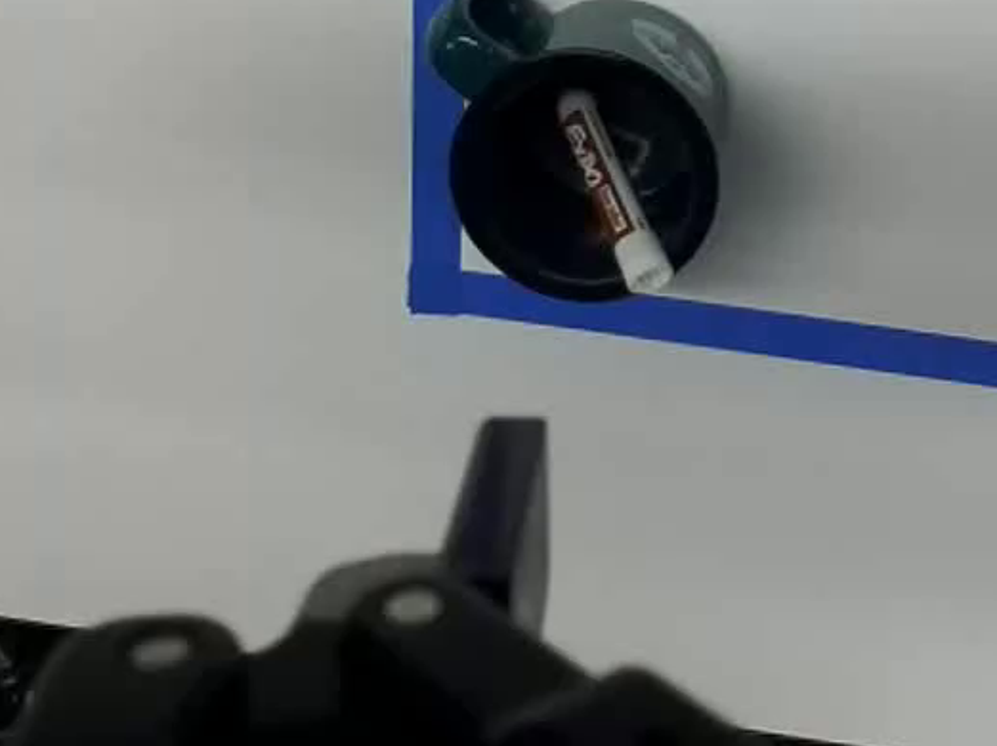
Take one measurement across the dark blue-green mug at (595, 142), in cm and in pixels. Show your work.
True span ≈ 9.9 cm
Opposite edges: (454, 130), (717, 154)
Apparent span = √((717 − 454)² + (154 − 130)²) = 264 px
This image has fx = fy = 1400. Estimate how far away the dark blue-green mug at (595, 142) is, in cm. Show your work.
Distance from the camera = focal length × true span ÷ apparent span = 1400 × 9.9 ÷ 264 = 52.5 cm
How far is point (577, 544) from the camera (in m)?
0.725
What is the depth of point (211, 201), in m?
0.658
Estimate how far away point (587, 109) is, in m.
0.559
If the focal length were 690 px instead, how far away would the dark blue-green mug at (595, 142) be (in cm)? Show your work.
Distance from the camera = focal length × true span ÷ apparent span = 690 × 9.9 ÷ 264 = 25.9 cm
